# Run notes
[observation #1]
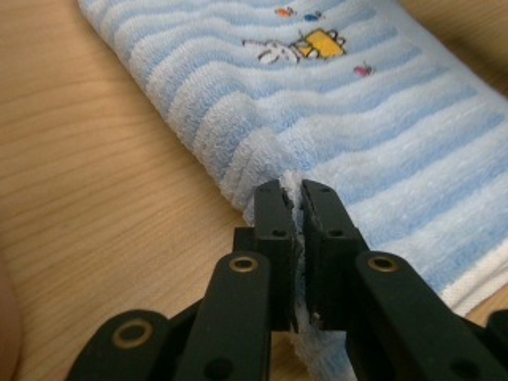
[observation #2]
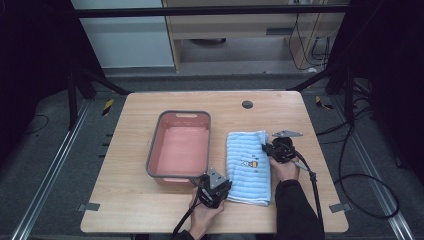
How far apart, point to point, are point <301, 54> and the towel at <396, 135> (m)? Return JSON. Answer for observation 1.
{"result_m": 0.064}
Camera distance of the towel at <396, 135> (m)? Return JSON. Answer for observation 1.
{"result_m": 0.149}
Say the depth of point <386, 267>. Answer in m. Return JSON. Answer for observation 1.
{"result_m": 0.070}
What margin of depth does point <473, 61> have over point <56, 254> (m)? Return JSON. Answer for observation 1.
{"result_m": 0.095}
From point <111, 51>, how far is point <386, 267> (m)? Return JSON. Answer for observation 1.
{"result_m": 0.171}
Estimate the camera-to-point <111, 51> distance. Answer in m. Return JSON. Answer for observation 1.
{"result_m": 0.177}
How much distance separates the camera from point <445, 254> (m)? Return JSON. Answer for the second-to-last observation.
{"result_m": 0.108}
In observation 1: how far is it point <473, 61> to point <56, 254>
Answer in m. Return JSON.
{"result_m": 0.245}
